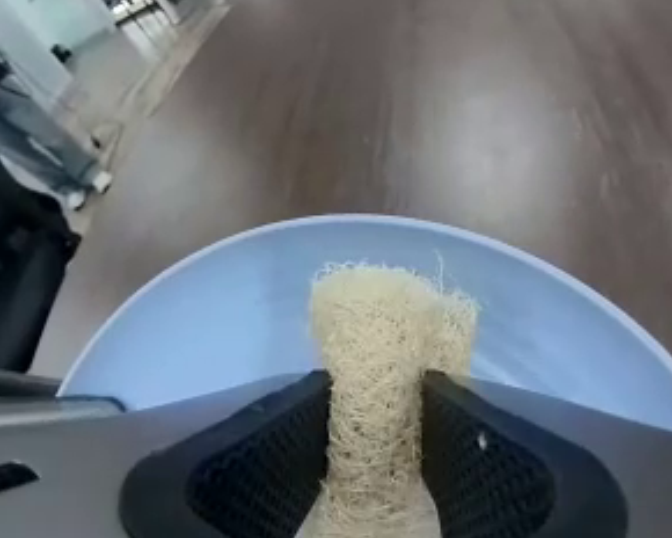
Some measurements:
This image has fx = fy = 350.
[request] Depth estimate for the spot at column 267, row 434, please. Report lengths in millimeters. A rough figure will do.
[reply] It's 79 millimetres away.
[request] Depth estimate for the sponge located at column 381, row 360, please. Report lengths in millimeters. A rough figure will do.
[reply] It's 103 millimetres away.
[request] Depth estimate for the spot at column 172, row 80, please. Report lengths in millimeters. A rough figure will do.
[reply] It's 2019 millimetres away.
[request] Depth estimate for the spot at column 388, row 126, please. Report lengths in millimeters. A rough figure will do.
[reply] It's 178 millimetres away.
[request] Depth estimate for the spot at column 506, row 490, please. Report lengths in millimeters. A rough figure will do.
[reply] It's 62 millimetres away.
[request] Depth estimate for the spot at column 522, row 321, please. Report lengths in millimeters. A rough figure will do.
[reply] It's 100 millimetres away.
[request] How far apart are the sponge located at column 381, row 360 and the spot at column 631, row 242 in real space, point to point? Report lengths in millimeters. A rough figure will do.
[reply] Around 108 millimetres.
